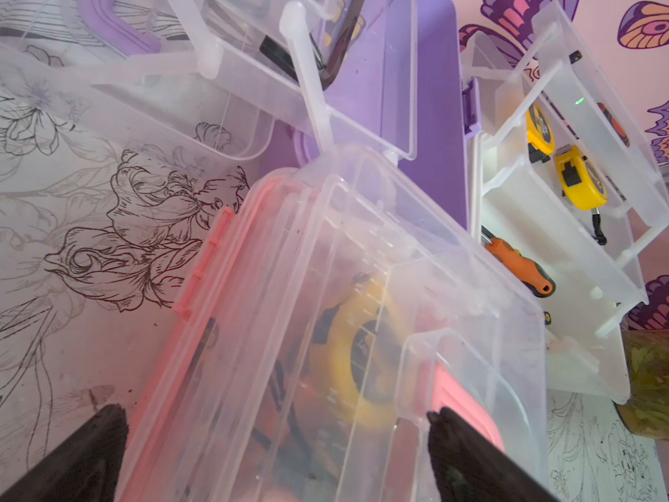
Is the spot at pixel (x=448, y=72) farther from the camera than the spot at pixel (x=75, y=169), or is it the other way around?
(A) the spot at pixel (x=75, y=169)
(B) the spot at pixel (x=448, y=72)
B

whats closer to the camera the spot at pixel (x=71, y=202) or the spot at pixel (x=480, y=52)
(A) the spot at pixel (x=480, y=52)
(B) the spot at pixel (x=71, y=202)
B

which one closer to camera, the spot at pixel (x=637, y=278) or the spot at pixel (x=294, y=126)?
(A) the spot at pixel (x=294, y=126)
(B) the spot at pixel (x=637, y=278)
A

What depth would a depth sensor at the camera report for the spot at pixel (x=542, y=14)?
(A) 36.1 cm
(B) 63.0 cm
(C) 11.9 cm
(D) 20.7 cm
A

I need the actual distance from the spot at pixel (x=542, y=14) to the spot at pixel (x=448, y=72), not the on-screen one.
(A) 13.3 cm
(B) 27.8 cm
A

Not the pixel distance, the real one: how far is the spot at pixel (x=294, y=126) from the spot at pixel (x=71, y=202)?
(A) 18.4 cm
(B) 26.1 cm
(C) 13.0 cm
C

